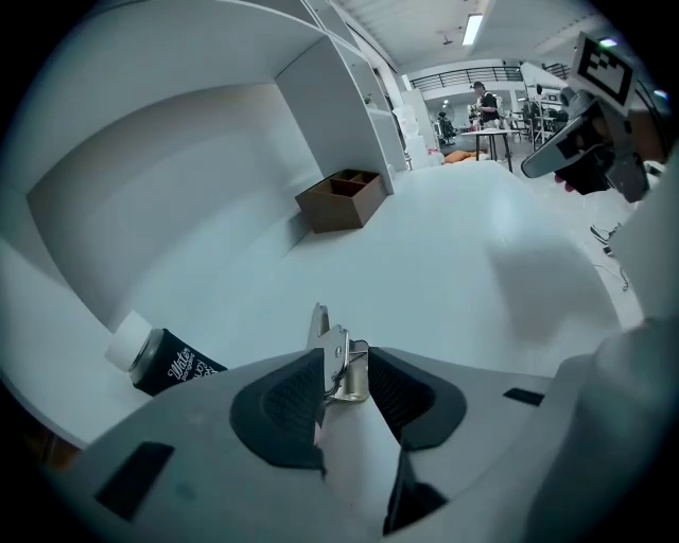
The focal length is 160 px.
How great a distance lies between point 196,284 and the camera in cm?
31.2

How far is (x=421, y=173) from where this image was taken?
0.51 meters

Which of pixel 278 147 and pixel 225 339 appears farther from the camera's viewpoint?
pixel 278 147

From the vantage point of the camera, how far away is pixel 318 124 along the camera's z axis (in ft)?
1.22

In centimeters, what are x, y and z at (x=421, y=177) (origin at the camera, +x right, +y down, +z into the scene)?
(26.8, -31.7, 46.7)

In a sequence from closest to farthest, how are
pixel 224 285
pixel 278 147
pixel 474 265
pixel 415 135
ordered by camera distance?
pixel 474 265 → pixel 224 285 → pixel 278 147 → pixel 415 135

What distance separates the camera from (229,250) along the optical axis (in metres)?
0.38

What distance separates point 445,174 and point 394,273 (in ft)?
1.52

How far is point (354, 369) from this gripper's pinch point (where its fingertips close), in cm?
4.1

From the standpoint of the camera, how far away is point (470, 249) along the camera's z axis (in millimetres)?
179

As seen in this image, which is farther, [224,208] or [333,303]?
[224,208]

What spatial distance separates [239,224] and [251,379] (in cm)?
45.2

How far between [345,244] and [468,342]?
260 mm

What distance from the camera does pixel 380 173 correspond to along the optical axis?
1.356 ft

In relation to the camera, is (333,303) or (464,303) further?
(333,303)

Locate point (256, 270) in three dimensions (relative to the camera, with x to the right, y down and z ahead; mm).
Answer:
(-203, 0, 350)

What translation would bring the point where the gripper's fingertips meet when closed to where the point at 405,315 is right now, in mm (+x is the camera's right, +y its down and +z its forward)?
(57, -7, 47)

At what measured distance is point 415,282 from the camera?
0.18 meters

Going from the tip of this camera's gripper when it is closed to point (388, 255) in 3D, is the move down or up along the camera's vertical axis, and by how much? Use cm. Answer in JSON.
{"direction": "up", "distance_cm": 7.8}

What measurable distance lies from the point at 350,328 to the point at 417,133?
311.1 cm

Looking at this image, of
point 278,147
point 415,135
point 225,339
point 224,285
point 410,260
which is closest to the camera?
point 410,260

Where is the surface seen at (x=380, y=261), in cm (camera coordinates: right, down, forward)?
(5.7, -1.4, 23.7)

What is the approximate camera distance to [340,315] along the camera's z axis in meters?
0.19

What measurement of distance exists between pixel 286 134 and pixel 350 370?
2.428ft

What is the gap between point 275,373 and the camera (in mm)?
70

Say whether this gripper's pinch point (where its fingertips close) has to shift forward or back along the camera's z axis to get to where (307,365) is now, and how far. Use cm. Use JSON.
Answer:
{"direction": "back", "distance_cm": 2.4}

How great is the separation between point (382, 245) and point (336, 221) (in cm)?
14.8
